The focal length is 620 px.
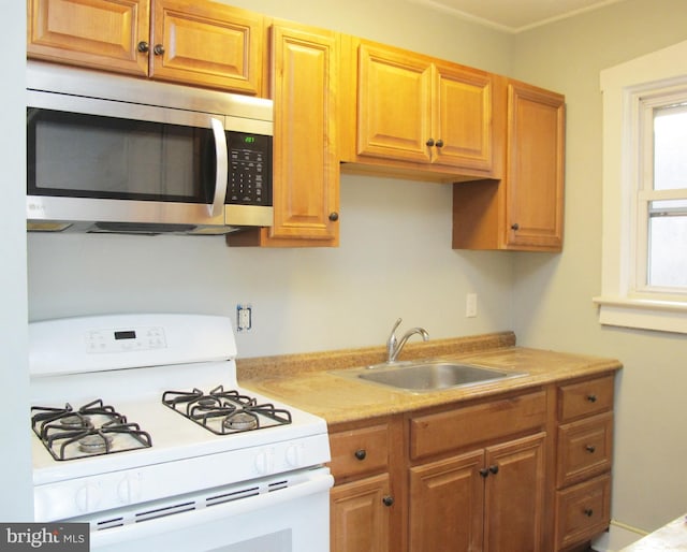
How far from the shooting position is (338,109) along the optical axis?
2.23m

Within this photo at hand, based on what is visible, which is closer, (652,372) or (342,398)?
(342,398)

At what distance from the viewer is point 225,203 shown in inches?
75.9

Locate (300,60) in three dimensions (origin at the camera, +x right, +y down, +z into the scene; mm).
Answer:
(-149, -738, 2121)

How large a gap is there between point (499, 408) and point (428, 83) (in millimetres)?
1319

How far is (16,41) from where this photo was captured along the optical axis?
0.78m

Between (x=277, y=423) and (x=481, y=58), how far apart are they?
2323mm

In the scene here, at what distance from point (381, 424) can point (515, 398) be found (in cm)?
71

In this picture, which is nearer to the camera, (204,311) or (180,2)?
(180,2)

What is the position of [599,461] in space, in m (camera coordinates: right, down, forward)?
(1.19, 0.86, 2.87)

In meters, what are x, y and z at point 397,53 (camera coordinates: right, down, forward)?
(0.21, -0.87, 2.41)

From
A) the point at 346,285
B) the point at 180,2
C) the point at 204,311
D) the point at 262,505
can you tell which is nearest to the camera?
the point at 262,505

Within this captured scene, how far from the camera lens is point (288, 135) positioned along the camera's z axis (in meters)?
2.10

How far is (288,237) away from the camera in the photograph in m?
2.11

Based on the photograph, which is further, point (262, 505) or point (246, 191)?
point (246, 191)

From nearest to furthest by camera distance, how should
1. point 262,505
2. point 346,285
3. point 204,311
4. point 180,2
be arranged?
point 262,505 → point 180,2 → point 204,311 → point 346,285

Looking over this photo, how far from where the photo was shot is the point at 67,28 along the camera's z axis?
1.68 meters

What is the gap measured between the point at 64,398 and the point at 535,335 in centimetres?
233

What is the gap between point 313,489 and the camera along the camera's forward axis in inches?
65.0

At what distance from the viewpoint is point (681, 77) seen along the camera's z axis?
8.86 ft

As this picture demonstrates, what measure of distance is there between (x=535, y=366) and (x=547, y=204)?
2.68 feet

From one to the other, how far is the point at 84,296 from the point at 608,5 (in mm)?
2659

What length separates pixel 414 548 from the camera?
6.81ft
